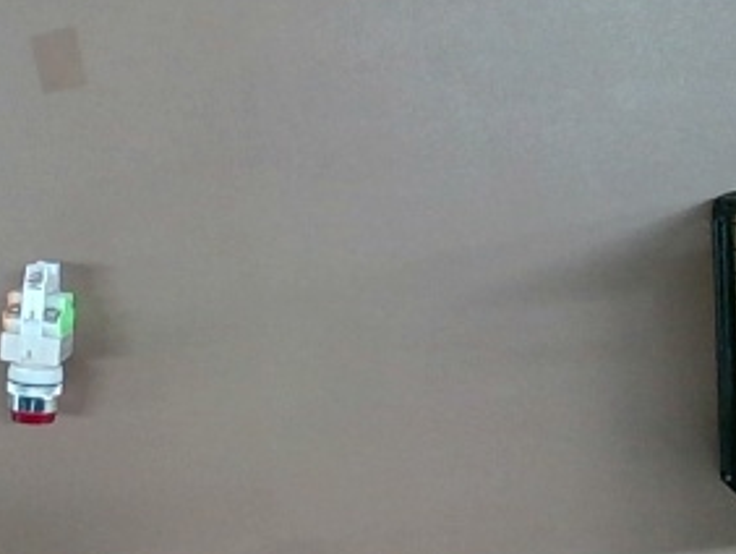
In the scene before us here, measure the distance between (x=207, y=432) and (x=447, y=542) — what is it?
14.6cm

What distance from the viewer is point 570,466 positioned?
0.563m

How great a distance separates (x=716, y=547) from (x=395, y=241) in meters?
0.248

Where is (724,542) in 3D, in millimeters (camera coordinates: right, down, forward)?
(196, 148, 576)

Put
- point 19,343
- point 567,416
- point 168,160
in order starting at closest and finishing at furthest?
point 19,343
point 168,160
point 567,416

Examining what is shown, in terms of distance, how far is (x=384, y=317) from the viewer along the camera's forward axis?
0.544 meters

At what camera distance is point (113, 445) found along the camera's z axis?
53.5 cm

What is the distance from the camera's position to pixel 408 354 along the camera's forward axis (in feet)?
1.795

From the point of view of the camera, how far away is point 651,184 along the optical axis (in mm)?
551

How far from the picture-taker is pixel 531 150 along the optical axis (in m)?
0.542

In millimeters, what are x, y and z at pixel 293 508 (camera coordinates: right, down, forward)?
(-41, 127, 549)

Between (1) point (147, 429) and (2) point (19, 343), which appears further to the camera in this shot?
(1) point (147, 429)

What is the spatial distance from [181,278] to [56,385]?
0.086 meters

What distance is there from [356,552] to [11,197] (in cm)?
26.8

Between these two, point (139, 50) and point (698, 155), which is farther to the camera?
point (698, 155)

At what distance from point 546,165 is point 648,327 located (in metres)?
0.103

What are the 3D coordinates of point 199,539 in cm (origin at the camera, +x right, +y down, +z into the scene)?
(-9.3, 14.5, 54.6)

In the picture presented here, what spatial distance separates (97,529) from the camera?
21.22 inches

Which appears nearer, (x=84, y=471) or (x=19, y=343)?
(x=19, y=343)

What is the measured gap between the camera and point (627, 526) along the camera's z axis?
22.44 inches

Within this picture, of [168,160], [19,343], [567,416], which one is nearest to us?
[19,343]

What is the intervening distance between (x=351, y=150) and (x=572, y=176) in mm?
116

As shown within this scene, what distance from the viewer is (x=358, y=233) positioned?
0.538 meters
